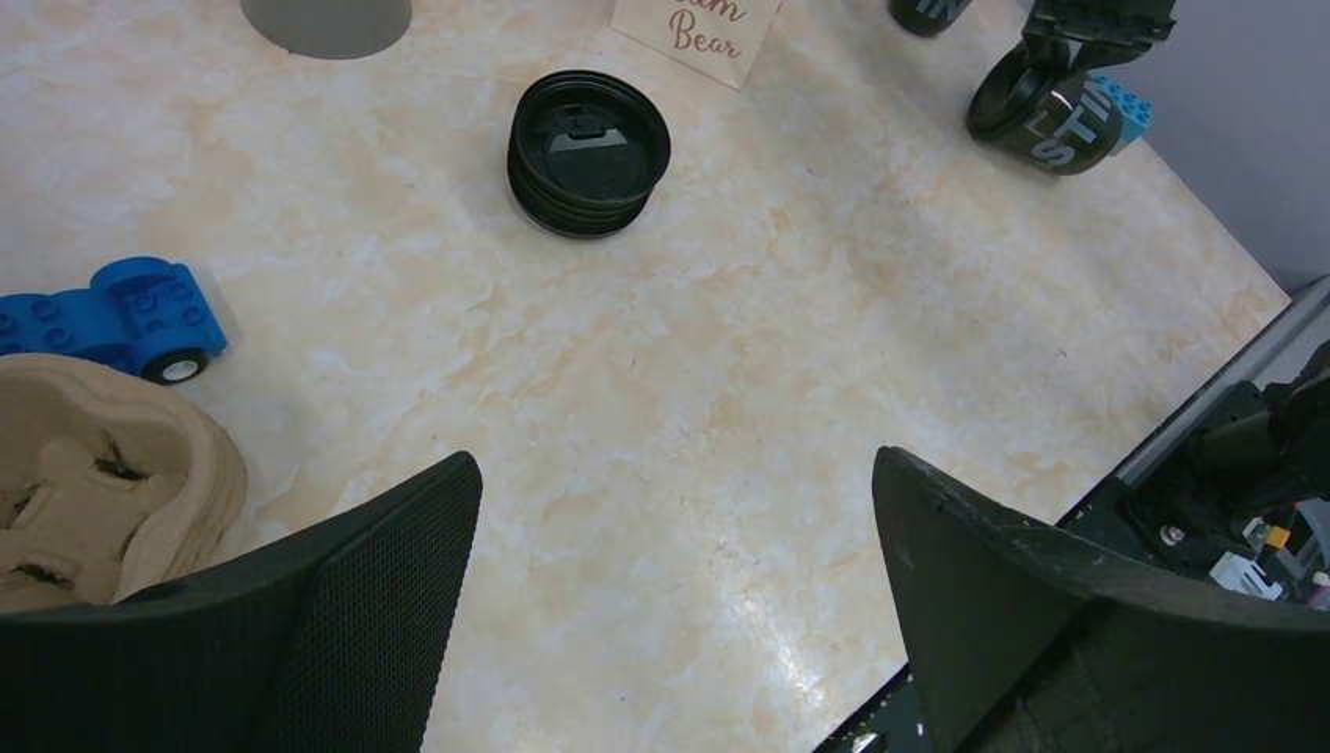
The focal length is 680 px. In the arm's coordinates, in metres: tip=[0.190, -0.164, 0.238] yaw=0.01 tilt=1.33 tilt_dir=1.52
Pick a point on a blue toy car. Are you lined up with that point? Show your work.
Blue toy car: at (135, 322)
Spot straight below the gripper: (565, 603)
Gap right in the image: about -0.220 m
Gap up in the image: about 0.118 m
Image right, in the arm's axes = (cos(yaw), sin(yaw)) = (cos(0.01), sin(0.01)) = (1.000, 0.010)
Image up, in the arm's axes = (-sin(yaw), cos(yaw)) = (-0.010, 1.000)
Move = gap right * image right + gap up * image up = -0.220 * (1.000, 0.010) + 0.118 * (-0.010, 1.000) = (-0.221, 0.116) m
Target = tip + move = (0.190, -0.164) + (-0.221, 0.116) = (-0.031, -0.048) m
Distance to move = sqrt((-0.221)^2 + 0.116^2) = 0.250 m
Lined up (within 0.02 m)? 0.250 >= 0.02, so no
